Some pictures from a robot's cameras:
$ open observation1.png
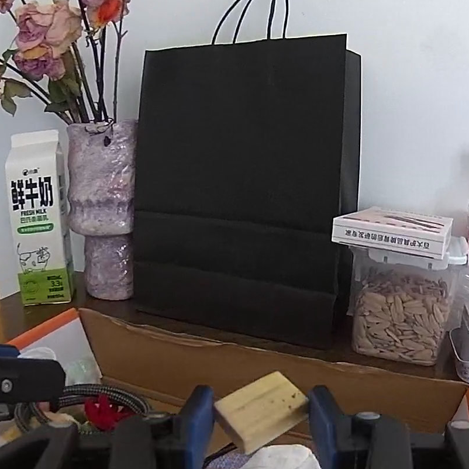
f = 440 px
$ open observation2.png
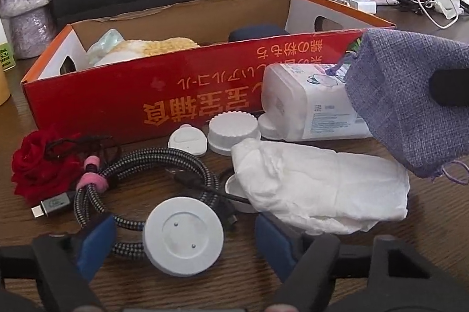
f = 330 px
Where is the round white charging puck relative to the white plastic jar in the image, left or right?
left

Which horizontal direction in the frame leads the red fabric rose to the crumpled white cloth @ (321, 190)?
right

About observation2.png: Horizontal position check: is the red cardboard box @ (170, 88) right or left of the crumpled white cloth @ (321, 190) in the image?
left

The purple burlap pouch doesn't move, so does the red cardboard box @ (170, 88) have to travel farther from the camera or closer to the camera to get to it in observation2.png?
closer

